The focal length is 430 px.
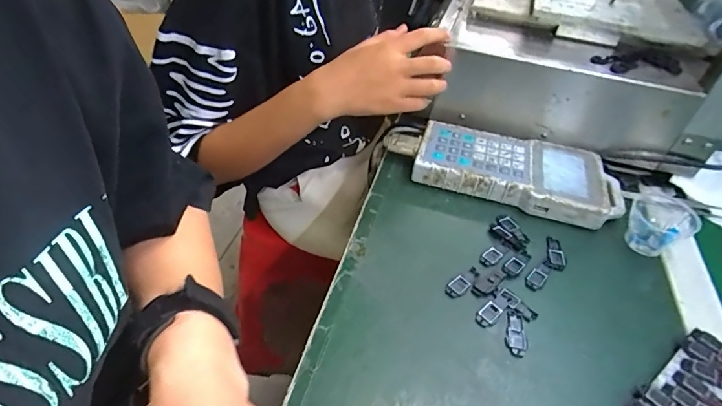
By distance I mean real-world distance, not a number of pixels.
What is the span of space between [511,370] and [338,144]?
42.3 cm

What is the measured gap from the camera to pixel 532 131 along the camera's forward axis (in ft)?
1.689

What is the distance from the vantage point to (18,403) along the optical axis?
172mm

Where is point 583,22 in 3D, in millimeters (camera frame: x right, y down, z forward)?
(252, -204, 484)

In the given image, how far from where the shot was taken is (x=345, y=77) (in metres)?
0.450

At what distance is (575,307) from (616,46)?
1.074ft

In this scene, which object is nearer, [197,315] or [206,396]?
[206,396]

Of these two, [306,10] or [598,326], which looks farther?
[306,10]

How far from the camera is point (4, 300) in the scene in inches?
6.66

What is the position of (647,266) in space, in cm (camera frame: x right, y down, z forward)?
(28.6, 6.4, 42.6)

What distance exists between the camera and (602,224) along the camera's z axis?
440 millimetres

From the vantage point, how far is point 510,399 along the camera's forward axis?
0.312 meters

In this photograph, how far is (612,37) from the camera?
1.610ft

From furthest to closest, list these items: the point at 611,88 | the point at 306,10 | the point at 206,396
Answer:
the point at 306,10
the point at 611,88
the point at 206,396

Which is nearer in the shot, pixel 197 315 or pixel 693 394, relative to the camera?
pixel 197 315

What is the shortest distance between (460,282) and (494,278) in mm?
33

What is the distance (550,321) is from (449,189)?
6.72 inches

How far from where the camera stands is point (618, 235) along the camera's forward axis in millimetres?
445

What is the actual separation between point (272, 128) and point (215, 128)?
0.086 meters

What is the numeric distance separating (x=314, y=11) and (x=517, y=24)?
0.841 ft

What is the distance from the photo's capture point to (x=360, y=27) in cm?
58.7

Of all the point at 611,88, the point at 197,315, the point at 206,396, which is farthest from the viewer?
the point at 611,88

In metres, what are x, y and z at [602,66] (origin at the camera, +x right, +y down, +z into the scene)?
(0.267, -0.151, 0.473)
